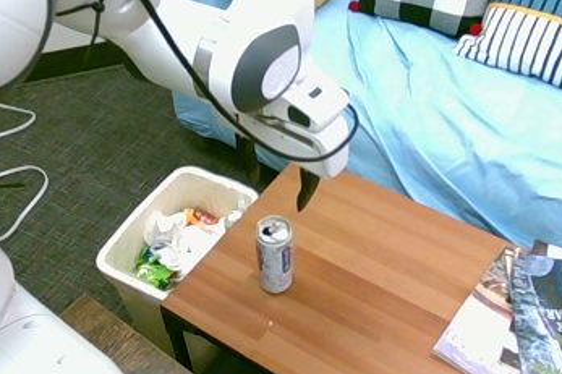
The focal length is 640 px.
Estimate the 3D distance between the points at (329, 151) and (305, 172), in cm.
8.0
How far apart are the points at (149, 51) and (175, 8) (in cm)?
5.1
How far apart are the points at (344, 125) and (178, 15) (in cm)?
23.5
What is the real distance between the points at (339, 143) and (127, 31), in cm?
36.5
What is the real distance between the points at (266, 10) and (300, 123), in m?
0.151
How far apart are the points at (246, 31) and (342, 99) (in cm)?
17.2
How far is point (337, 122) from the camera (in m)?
0.766
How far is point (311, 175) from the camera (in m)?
0.836
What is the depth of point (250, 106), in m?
0.652
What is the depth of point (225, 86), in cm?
63.4
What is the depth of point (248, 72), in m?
0.625
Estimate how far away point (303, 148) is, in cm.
79.6
